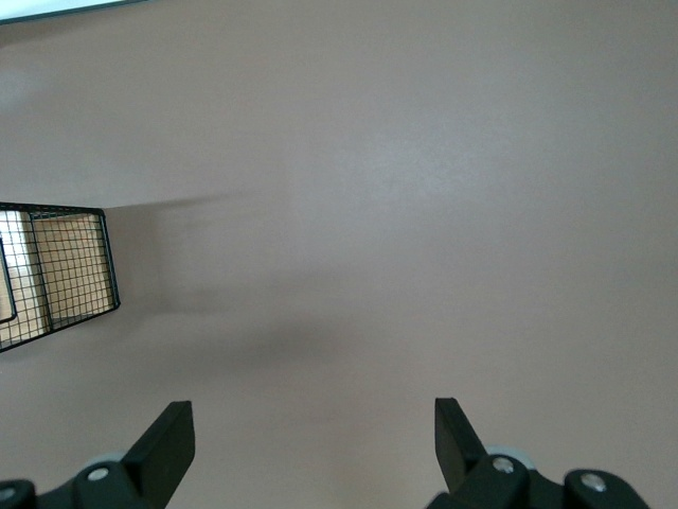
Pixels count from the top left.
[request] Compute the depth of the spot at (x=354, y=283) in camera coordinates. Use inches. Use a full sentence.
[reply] The scene depth at the spot at (x=354, y=283) is 24.6 inches.
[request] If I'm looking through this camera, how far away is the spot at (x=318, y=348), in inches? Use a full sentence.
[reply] Along the camera's viewing axis, the spot at (x=318, y=348) is 25.1 inches out.
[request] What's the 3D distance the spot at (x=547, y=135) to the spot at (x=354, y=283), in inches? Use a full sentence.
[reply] The spot at (x=547, y=135) and the spot at (x=354, y=283) sit about 14.0 inches from each other.
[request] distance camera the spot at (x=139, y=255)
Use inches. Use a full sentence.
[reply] Measured from the camera, the spot at (x=139, y=255) is 25.0 inches away.
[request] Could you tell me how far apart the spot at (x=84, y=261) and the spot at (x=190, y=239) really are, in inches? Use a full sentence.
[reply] In the real scene, the spot at (x=84, y=261) and the spot at (x=190, y=239) are separated by 5.9 inches, point to point.
